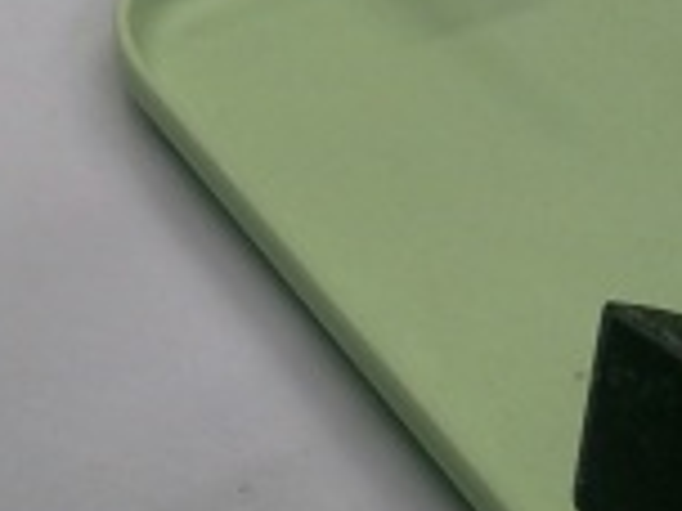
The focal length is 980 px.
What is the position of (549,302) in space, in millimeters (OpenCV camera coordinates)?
(39, 10, 199)

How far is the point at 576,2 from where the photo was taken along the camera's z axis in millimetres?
263

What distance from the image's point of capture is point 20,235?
0.186 metres

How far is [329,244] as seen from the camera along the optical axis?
0.194m

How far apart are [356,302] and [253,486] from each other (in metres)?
0.041

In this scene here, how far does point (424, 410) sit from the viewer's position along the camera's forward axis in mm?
172

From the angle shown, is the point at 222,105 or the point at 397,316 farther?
the point at 222,105

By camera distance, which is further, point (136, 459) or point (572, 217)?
point (572, 217)

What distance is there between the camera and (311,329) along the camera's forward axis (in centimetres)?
19.0

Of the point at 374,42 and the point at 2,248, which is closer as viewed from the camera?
the point at 2,248

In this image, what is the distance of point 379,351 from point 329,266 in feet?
0.075

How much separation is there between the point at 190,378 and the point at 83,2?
10.4 centimetres

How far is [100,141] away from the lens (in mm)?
205

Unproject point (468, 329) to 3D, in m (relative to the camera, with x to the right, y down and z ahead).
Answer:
(0.023, 0.014, 0.190)

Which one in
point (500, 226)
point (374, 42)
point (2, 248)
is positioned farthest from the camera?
point (374, 42)

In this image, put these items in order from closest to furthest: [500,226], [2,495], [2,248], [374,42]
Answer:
1. [2,495]
2. [2,248]
3. [500,226]
4. [374,42]

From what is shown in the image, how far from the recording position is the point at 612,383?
0.333ft

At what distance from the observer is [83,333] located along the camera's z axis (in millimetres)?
176

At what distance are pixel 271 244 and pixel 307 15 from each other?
71 millimetres

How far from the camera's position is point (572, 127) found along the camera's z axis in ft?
0.765

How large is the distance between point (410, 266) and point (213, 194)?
1.69 inches

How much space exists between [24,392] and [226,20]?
4.11 inches

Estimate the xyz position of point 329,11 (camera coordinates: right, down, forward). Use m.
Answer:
(-0.004, -0.057, 0.239)
